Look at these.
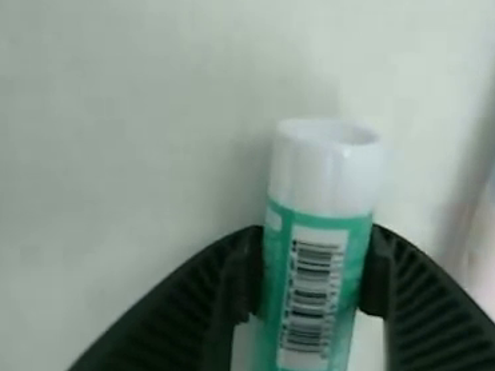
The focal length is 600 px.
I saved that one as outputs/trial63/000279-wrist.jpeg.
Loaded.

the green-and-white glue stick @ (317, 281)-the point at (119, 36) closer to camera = green-and-white glue stick @ (317, 281)
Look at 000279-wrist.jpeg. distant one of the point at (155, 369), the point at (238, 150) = point at (238, 150)
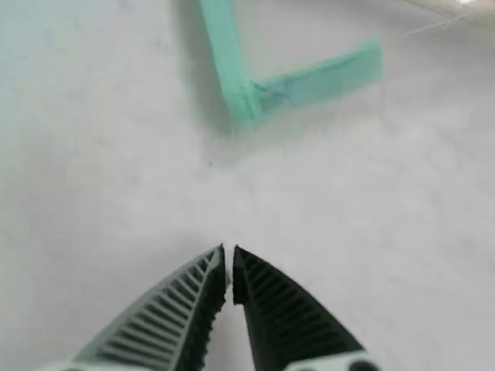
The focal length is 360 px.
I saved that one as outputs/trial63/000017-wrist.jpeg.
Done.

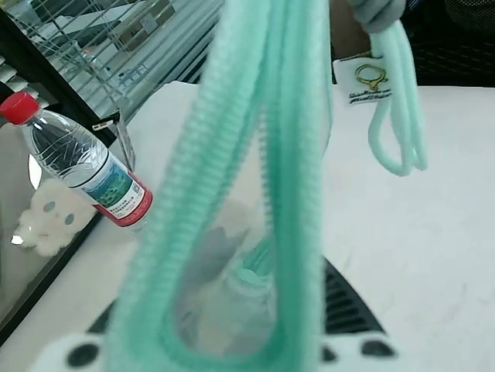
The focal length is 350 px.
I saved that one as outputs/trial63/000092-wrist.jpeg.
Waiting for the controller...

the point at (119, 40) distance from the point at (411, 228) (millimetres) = 603
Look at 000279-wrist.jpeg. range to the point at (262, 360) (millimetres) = 137
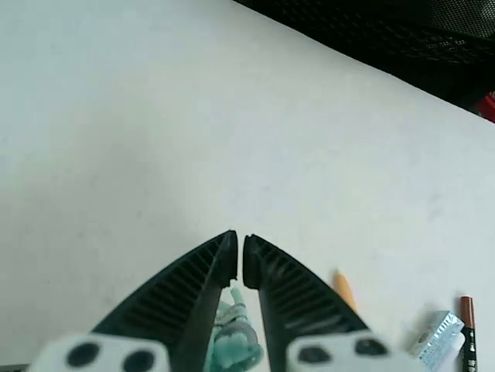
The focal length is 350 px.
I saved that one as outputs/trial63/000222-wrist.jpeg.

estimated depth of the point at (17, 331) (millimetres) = 264
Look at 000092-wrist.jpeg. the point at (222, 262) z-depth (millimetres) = 382
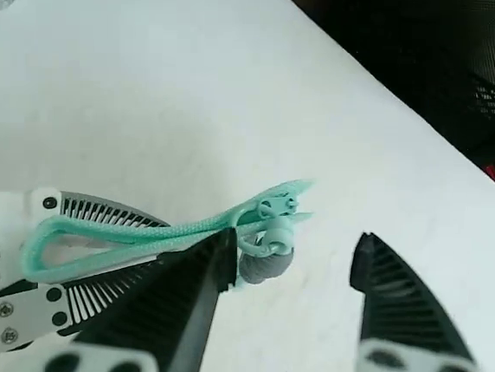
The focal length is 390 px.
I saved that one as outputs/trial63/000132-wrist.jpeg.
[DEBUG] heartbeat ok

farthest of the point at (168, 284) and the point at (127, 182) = point at (127, 182)
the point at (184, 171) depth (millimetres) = 383
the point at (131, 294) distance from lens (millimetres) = 101
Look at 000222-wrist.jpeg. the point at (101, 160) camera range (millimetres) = 317
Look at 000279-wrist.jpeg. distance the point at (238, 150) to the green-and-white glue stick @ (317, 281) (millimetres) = 43
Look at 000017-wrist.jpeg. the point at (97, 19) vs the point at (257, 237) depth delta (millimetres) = 25
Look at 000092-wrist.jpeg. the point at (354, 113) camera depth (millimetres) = 446
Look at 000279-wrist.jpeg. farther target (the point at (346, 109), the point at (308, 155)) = point at (346, 109)
